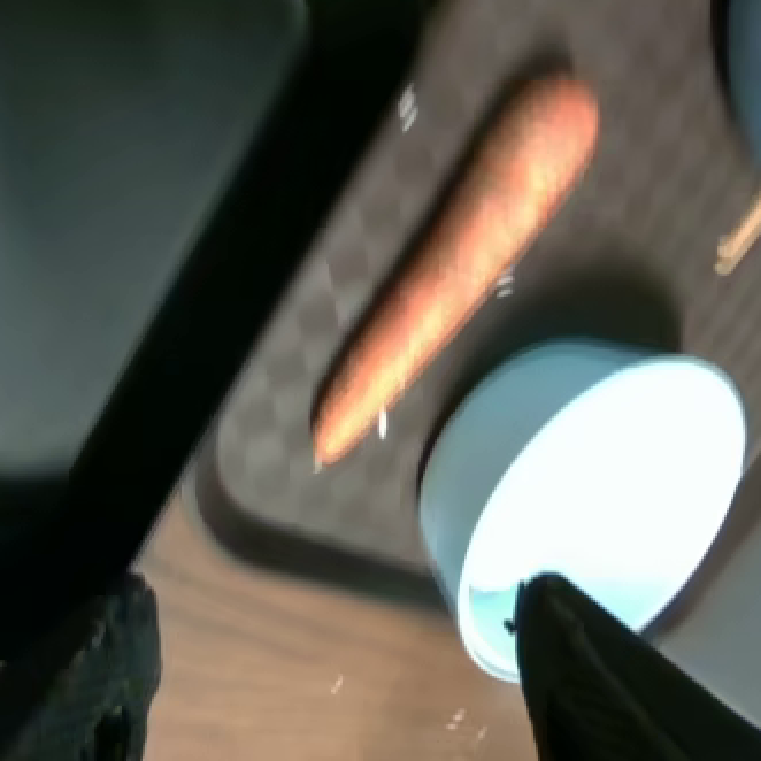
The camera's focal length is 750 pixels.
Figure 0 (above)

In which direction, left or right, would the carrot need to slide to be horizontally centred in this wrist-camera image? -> left
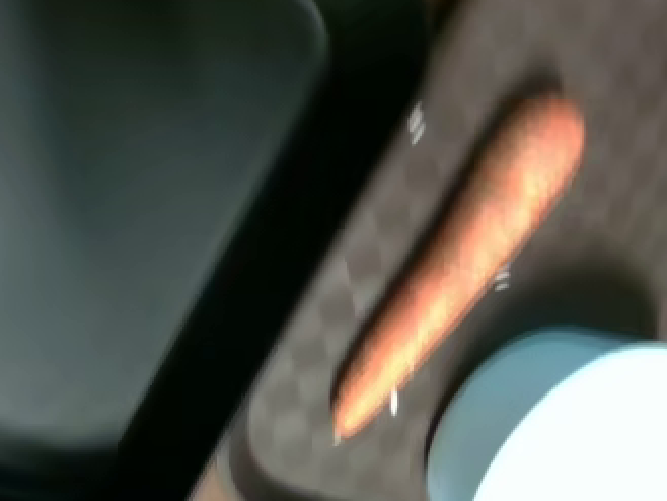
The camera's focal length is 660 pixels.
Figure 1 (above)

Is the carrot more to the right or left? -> right
